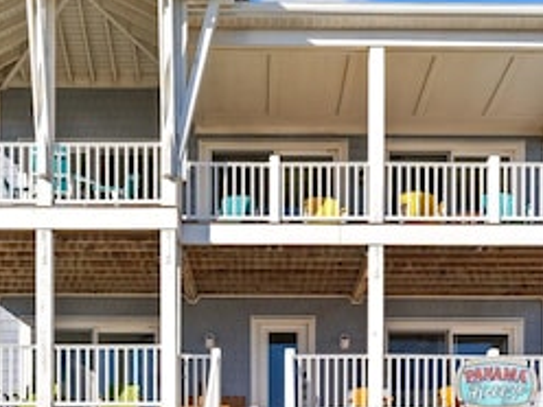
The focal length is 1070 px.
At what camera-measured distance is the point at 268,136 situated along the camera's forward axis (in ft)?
67.7

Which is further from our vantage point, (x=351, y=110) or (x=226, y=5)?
(x=351, y=110)

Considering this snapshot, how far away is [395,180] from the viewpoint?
20.6m

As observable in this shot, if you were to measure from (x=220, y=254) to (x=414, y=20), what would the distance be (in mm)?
4935

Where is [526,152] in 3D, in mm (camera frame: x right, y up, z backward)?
(4982, 997, -20989)

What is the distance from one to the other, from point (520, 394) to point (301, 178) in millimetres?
5134

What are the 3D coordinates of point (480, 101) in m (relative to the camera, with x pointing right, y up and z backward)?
(3.87, 1.87, -19.93)

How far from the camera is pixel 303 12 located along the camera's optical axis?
16.8m

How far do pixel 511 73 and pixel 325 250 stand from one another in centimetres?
460

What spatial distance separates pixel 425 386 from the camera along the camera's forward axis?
17.1 m

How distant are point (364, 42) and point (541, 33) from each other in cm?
283

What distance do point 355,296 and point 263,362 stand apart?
2.16 metres

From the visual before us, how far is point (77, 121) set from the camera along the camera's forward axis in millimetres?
20271

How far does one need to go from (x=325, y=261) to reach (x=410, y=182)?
2342mm

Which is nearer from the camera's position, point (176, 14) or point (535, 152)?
point (176, 14)

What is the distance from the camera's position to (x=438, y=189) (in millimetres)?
20381

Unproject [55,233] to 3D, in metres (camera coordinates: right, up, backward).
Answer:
(-3.28, -0.45, -16.25)

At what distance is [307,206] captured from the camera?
710 inches

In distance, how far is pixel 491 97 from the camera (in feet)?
64.6

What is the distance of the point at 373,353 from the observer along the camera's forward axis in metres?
16.5

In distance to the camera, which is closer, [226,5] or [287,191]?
[226,5]
